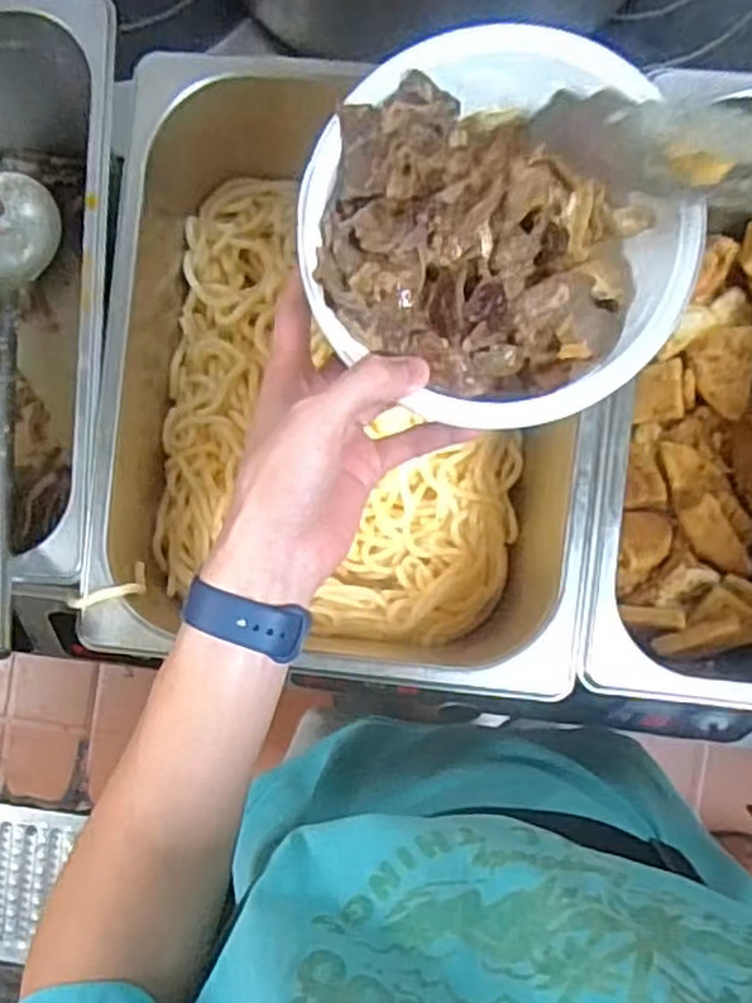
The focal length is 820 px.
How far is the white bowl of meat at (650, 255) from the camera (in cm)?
37.0
